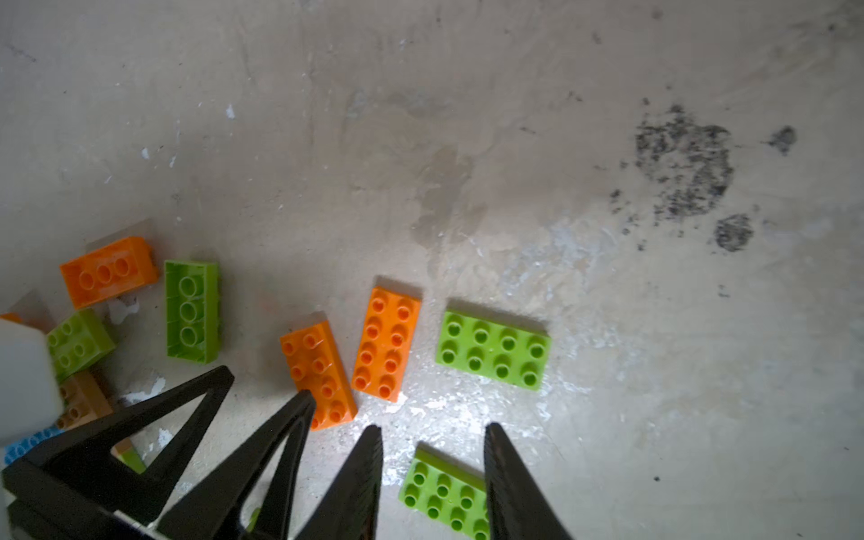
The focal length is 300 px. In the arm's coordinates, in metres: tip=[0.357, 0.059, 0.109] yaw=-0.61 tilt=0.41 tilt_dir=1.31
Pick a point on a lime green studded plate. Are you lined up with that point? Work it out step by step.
Lime green studded plate: at (444, 495)
Going straight down, the gripper lands at: (454, 347)
Error right in the picture ≈ -0.005 m
Error up in the picture ≈ -0.091 m
Picture right, in the arm's axes = (cos(yaw), sin(yaw)) = (cos(-0.61), sin(-0.61)) = (0.820, -0.573)
Picture up, in the arm's axes = (-sin(yaw), cos(yaw)) = (0.573, 0.820)
Move = error right · picture right + error up · picture up = -0.005 · (0.820, -0.573) + (-0.091) · (0.573, 0.820) = (-0.056, -0.072) m
New position = tip + move = (0.357, 0.059) + (-0.056, -0.072) = (0.301, -0.013) m
Length of the move = √((-0.056)² + (-0.072)²) = 0.091 m
Lined up (within 0.02 m)? 0.091 ≥ 0.02, so no
